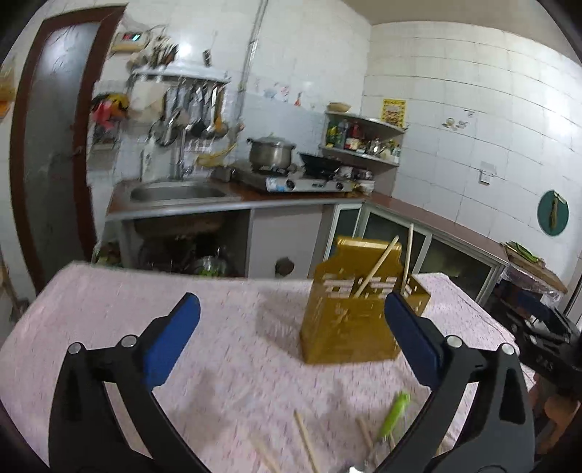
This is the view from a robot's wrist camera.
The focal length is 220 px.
So how far away from us is the yellow utensil holder located at x=349, y=320 in this picture?
1: 42.6 cm
2: 24.8 cm
3: 125.9 cm
4: 73.2 cm
2
What's the range from the camera to the spot at x=320, y=60?
1: 149.2 cm
2: 68.8 cm
3: 101.3 cm
1
At what distance from the camera does the spot at x=382, y=190 appear?
1: 137.1 cm
2: 200.5 cm
2
Is the spot at x=231, y=407 or the spot at x=308, y=227 the nearer one?
1: the spot at x=231, y=407
2: the spot at x=308, y=227
1
what depth is the spot at x=154, y=76 at
1: 45.4 cm
2: 25.5 cm
3: 14.3 cm
4: 81.0 cm
4
closer one? the spot at x=243, y=375 / the spot at x=379, y=219
1: the spot at x=379, y=219
2: the spot at x=243, y=375
2
Quick check: how far is the spot at x=320, y=60 from the yellow utensil holder located at x=349, y=320?
1: 859.1 cm
2: 415.1 cm
3: 200.6 cm
4: 96.9 cm
3
